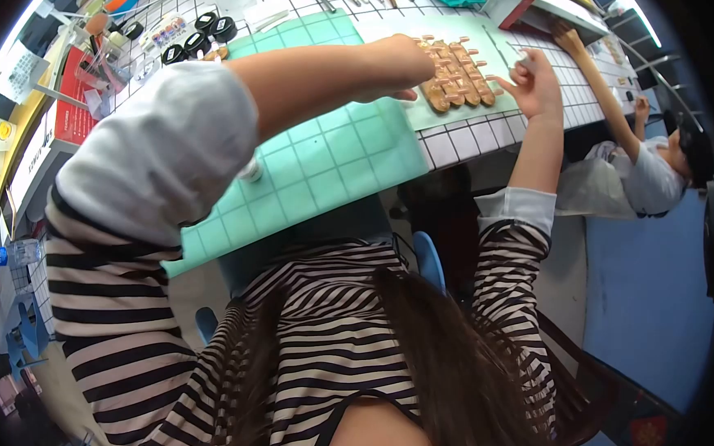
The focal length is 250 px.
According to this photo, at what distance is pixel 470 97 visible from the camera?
11.92 inches

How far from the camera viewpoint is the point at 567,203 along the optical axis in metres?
0.63

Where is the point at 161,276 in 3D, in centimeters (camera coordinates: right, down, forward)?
(-14.6, 3.8, 14.5)

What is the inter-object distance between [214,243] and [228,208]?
0.05m

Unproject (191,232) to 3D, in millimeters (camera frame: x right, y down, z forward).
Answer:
(-213, 10, 275)

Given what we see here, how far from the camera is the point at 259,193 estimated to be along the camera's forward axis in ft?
0.94

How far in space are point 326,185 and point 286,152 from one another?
0.06 m

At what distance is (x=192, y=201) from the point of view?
12.6 cm

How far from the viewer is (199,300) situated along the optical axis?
99.1 cm

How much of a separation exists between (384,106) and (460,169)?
0.63 meters

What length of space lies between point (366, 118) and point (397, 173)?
80 mm

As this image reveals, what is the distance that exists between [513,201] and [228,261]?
0.54 meters

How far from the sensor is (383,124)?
299mm

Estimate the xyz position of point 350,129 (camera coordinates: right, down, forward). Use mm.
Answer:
(-7, -115, 297)

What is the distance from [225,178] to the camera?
0.444 feet

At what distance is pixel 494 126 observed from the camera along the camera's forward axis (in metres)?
0.32

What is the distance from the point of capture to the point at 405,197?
34.90 inches
